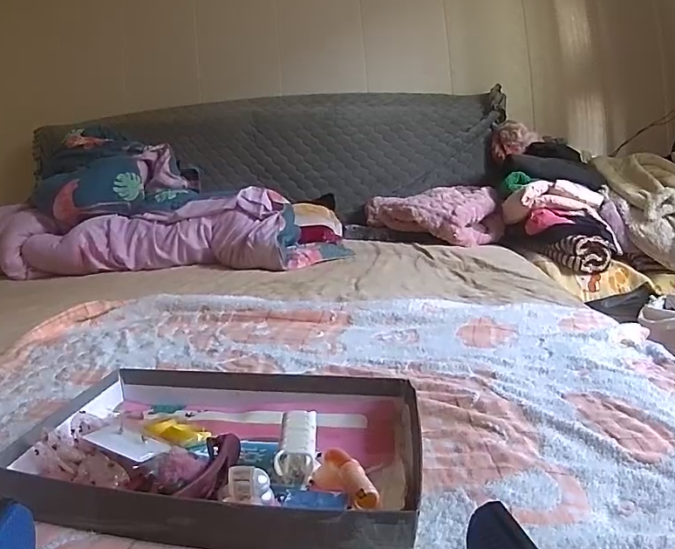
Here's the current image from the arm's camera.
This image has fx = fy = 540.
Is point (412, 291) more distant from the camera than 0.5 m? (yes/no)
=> yes
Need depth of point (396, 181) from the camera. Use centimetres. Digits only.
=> 218.7
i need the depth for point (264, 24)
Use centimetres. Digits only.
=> 233.6
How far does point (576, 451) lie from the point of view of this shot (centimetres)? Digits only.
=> 41.1
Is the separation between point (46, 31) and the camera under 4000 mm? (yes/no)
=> yes
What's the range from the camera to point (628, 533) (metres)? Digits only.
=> 0.286
